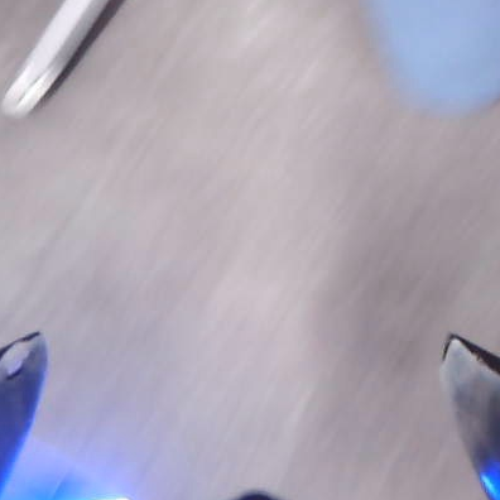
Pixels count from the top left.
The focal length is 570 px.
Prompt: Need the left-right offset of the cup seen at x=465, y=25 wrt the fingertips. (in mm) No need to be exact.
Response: 62 mm right

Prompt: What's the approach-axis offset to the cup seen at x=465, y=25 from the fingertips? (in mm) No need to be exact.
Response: ~58 mm

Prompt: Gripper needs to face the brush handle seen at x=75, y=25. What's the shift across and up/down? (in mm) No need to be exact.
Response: 91 mm left, 68 mm up

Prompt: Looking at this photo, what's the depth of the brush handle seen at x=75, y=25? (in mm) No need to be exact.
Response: ~304 mm

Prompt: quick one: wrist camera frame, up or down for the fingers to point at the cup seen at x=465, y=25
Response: up

